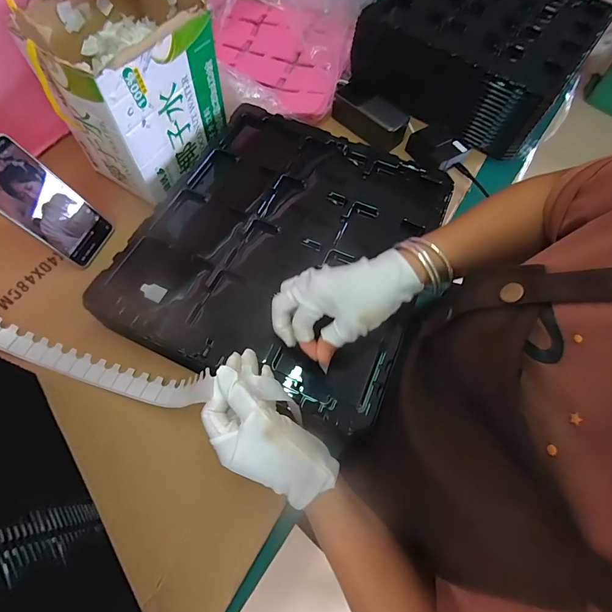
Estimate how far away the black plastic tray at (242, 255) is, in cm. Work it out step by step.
Edges: (83, 292), (380, 402)
Real span ≈ 40.8 cm
Span in the image = √((380 - 83)² + (402 - 292)²) = 317 px
Focal length ≈ 370 px
Distance = focal length · real span / span in the image = 370 · 40.8 / 317 = 47.6 cm
